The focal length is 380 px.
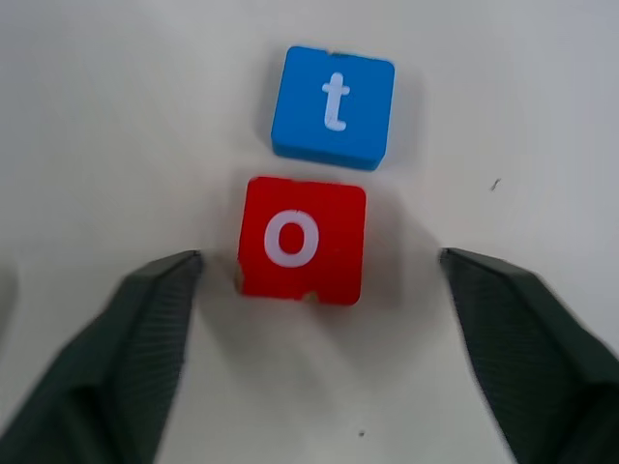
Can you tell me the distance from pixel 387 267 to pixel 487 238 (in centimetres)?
3.1

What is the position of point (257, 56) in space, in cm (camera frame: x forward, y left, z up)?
(11.6, 1.4, 5.4)

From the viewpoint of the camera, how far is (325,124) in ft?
0.334

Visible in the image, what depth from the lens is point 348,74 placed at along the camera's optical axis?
0.344ft

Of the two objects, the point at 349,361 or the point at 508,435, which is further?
the point at 349,361

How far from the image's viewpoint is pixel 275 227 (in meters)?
0.096

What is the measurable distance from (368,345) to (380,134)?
0.056 metres

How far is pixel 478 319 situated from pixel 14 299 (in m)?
0.114

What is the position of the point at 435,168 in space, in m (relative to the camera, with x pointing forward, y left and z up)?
(0.113, -0.039, 0.019)

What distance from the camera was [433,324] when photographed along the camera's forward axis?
10.3 centimetres

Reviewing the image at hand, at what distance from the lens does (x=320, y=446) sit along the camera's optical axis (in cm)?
9.7

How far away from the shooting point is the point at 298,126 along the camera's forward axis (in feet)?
0.333

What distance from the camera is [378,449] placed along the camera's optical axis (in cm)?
9.6

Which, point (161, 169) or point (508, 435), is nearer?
point (508, 435)

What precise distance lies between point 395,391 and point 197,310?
0.183ft

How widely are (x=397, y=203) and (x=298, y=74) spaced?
45 mm

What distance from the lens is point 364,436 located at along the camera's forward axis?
97 mm

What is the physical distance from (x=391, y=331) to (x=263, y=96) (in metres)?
0.077

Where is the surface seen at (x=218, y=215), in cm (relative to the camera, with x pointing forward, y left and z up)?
(10.7, 2.4, 0.5)

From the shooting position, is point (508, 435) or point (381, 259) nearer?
point (508, 435)

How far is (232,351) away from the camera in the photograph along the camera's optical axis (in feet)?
0.328
